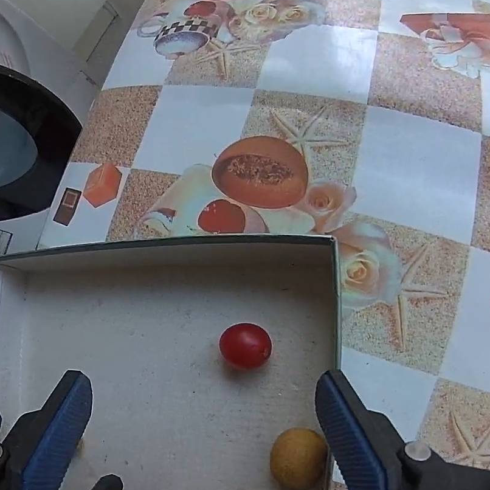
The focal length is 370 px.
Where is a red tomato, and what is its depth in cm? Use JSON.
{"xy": [243, 343], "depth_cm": 16.5}
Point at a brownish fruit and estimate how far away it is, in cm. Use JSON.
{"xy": [297, 459], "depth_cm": 13.9}
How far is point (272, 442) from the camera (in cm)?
16.6
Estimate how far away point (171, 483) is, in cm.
18.0
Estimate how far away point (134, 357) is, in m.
0.201
